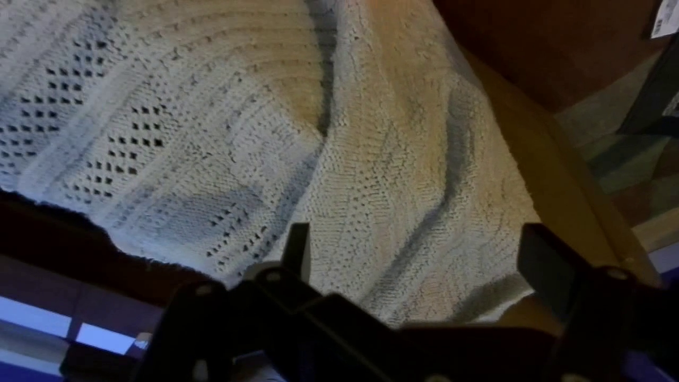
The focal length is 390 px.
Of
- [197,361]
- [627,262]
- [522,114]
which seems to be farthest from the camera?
[522,114]

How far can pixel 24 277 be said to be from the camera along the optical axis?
1385 mm

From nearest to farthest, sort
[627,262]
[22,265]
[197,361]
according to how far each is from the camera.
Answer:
[197,361]
[627,262]
[22,265]

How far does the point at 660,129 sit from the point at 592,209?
0.87 meters

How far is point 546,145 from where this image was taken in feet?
2.34

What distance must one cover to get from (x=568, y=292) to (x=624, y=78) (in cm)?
122.5

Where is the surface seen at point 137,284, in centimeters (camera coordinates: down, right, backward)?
(34.3, -76.7, -146.9)

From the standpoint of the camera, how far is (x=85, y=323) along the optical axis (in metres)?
1.61

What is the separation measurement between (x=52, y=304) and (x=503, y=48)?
5.979ft

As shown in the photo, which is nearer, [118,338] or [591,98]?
[591,98]

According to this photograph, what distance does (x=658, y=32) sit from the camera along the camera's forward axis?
953mm

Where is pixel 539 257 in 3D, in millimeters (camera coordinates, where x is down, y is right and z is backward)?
(24, 73, -144)

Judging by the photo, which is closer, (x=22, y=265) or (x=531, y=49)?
(x=531, y=49)

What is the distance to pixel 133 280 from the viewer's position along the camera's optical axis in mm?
1468

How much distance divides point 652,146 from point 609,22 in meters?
0.56

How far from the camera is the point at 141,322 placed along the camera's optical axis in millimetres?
1583

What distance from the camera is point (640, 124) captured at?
120.5 cm

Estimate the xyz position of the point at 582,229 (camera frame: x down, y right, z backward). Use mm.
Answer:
(51, 346, -556)

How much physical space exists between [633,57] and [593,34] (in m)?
0.14

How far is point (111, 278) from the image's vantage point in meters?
1.43

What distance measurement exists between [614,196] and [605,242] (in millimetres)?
1077

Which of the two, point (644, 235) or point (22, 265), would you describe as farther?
point (644, 235)

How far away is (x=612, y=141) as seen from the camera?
1253 millimetres
